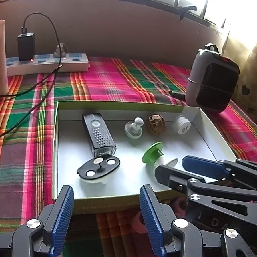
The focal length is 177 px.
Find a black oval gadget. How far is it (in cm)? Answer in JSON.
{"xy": [98, 168], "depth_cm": 18.1}
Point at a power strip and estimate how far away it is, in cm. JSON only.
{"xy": [49, 63], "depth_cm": 36.1}
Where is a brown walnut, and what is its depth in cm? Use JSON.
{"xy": [156, 123], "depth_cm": 24.4}
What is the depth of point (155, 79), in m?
0.43
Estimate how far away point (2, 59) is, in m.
0.25
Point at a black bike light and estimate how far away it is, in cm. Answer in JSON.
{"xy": [99, 135], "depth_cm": 21.1}
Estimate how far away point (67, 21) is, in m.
0.45
